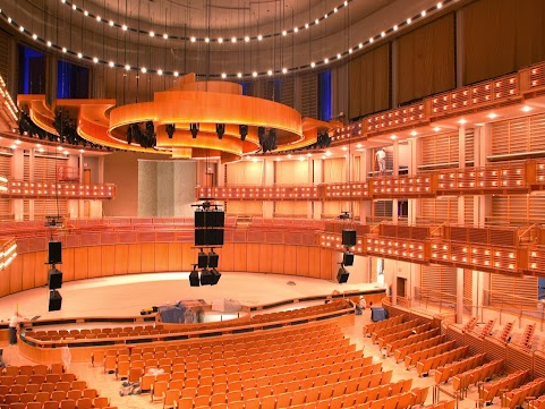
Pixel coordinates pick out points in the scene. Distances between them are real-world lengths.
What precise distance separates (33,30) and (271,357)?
20351 millimetres

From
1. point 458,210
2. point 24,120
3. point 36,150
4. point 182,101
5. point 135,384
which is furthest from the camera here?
point 36,150

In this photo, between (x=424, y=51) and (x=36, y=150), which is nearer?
(x=424, y=51)

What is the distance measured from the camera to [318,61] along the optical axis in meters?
26.7

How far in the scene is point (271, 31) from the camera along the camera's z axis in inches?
1085

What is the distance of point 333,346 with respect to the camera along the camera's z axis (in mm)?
15246

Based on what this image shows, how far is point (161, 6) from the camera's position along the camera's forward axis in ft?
82.3

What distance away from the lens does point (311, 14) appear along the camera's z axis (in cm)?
2548

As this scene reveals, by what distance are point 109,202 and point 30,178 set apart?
5.15 metres

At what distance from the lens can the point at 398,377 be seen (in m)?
13.4

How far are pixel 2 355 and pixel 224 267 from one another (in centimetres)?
1482

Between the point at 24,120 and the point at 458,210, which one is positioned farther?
the point at 458,210

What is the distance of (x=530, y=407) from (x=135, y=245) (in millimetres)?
22447

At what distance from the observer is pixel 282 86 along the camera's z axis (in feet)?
93.7

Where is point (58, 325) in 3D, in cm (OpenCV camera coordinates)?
(-818, 464, 1660)

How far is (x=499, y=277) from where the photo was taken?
19039mm

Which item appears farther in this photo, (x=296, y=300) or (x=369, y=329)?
(x=296, y=300)

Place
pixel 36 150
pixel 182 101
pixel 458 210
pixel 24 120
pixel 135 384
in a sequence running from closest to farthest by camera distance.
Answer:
pixel 182 101
pixel 135 384
pixel 24 120
pixel 458 210
pixel 36 150

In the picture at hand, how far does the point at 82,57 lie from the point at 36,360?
17373 mm

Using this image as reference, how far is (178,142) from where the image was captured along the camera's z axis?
46.7ft

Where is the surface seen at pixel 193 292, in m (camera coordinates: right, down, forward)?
(-4.00, 4.47, 21.94)

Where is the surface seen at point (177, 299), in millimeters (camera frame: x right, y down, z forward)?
(-4514, 4524, 20611)

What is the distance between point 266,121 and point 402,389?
7829 mm
